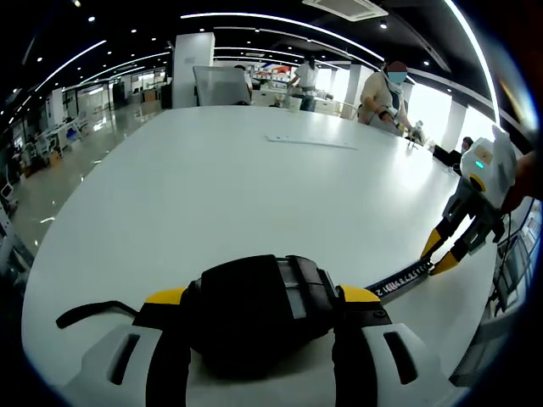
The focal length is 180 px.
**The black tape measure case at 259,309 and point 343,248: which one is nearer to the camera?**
The black tape measure case at 259,309.

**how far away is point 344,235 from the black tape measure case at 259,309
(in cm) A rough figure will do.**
19 centimeters.

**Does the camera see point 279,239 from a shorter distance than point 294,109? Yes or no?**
Yes.

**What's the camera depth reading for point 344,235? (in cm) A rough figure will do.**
22 centimeters.

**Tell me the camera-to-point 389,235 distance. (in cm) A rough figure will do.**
23 centimeters.

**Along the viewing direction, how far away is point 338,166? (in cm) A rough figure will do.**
38 centimeters.

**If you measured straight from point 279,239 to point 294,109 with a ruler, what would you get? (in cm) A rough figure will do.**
86 centimeters.

